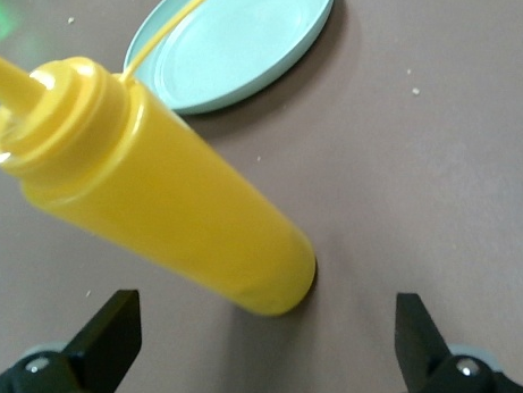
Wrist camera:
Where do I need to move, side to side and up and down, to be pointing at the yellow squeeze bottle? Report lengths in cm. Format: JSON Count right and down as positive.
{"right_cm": -4.3, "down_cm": -6.3}

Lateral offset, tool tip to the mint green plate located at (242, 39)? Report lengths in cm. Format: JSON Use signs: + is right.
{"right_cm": -3.6}

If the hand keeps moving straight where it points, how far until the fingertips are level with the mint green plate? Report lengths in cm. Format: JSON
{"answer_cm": 22.0}

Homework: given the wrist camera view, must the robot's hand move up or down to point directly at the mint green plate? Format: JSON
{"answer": "up"}

